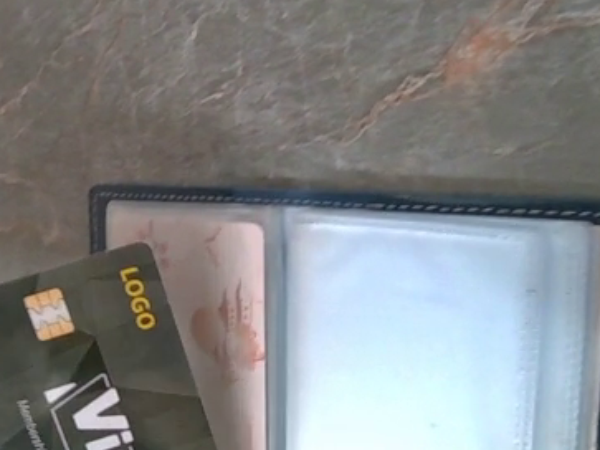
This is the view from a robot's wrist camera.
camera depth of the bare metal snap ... can't see any bare metal snap
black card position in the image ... [101, 411]
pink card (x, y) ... [225, 311]
